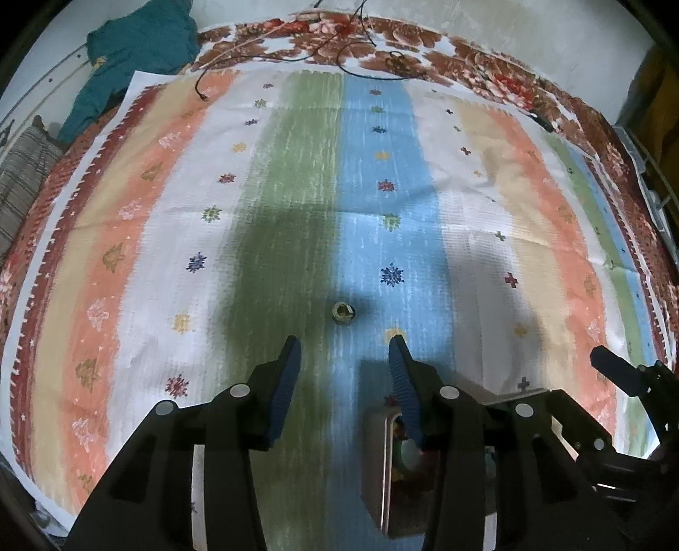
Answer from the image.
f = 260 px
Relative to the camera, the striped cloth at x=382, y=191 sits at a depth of 284mm.
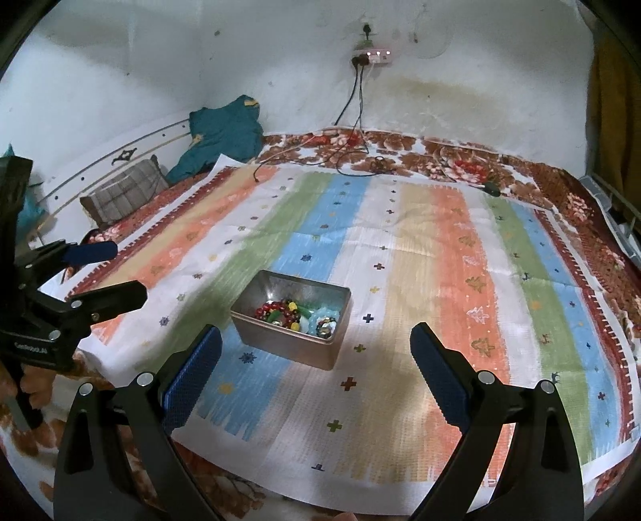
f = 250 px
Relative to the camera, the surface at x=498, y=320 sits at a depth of 328mm.
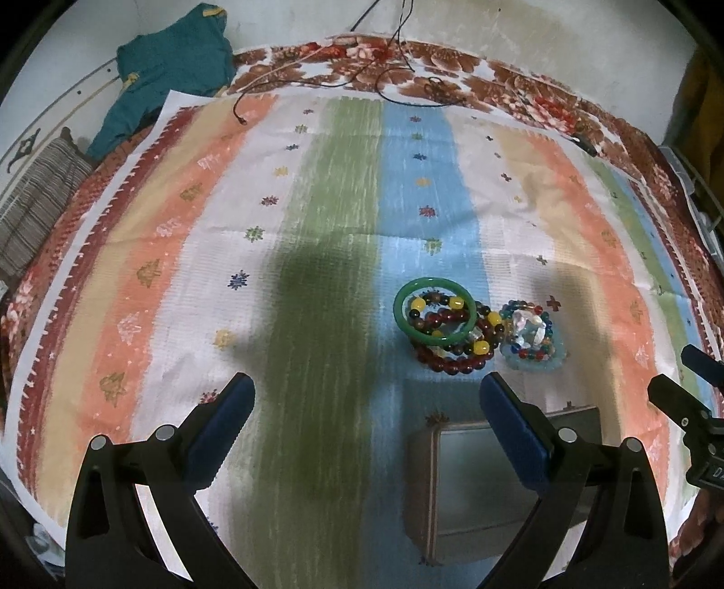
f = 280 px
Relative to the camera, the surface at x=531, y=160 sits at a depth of 404mm.
